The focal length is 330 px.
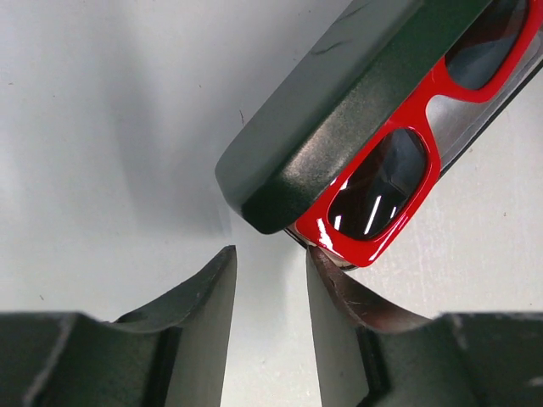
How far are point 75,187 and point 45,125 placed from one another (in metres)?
0.03

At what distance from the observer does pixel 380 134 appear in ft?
0.42

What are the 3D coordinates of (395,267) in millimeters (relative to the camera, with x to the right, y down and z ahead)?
(64, 32, 174)

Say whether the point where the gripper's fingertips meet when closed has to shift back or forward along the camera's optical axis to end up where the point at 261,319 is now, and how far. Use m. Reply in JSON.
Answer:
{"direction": "forward", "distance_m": 0.022}

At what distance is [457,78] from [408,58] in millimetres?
76

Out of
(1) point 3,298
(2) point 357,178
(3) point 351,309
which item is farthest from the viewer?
(1) point 3,298

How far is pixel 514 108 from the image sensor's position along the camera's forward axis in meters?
0.17

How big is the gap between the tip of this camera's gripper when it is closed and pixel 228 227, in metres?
0.02

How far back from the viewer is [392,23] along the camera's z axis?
79mm

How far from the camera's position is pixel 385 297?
0.580 feet

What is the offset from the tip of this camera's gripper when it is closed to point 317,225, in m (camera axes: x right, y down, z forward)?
(0.020, -0.010, -0.014)

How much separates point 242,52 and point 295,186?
9.6 centimetres

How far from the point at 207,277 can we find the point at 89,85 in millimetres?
104

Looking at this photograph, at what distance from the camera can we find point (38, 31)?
0.451ft

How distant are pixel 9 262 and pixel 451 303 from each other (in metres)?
0.22

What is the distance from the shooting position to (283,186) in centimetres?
7.9

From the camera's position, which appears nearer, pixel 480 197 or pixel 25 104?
pixel 25 104

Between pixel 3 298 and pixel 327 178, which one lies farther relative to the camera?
pixel 3 298

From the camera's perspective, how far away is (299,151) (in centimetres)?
7.8

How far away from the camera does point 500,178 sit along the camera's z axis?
17.1 cm

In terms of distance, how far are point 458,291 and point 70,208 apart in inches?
7.95

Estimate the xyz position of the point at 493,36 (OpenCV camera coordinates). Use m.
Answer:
(0.091, -0.071, 0.137)

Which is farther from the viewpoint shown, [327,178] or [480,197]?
[480,197]

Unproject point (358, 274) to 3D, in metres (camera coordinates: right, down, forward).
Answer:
(0.044, 0.036, 0.173)

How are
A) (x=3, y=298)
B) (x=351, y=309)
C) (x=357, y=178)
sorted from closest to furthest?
(x=351, y=309)
(x=357, y=178)
(x=3, y=298)

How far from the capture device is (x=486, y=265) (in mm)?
179

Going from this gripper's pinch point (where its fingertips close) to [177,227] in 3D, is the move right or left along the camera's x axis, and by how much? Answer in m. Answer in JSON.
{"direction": "left", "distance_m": 0.044}
